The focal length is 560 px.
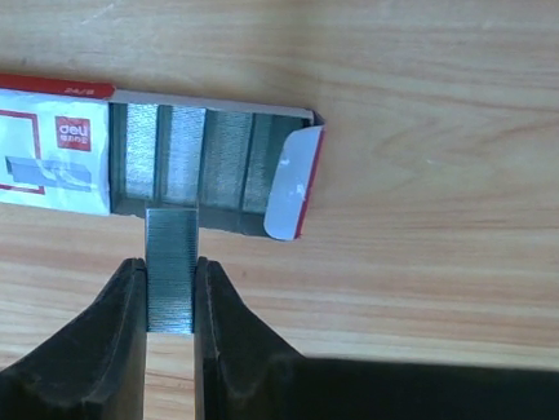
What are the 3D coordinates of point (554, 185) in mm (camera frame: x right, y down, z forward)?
(73, -7, 168)

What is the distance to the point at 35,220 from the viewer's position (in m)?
0.178

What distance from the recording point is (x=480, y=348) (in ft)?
0.672

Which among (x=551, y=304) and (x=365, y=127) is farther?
(x=551, y=304)

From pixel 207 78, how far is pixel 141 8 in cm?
2.5

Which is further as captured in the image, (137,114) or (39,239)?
(39,239)

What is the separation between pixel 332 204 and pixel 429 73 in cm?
4.6

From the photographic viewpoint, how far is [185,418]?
23.7 cm

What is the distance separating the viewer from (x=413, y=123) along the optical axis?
0.157 meters

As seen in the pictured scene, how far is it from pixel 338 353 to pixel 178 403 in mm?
73

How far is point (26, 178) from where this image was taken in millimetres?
154

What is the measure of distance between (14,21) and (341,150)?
0.097 metres

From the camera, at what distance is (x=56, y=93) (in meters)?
0.141

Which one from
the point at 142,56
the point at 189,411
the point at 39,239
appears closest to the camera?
the point at 142,56

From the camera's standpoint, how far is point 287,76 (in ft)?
0.491

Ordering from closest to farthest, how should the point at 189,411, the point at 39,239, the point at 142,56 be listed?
the point at 142,56 → the point at 39,239 → the point at 189,411

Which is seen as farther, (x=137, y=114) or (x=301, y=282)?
(x=301, y=282)

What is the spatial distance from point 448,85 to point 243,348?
0.312ft

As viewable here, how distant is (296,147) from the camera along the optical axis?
148 mm

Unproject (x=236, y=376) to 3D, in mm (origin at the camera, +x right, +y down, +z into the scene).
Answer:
(-6, 22, 75)

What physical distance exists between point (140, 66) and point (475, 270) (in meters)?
0.119

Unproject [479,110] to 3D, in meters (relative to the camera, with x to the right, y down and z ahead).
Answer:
(0.050, -0.026, 0.155)

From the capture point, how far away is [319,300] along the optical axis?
0.637 feet
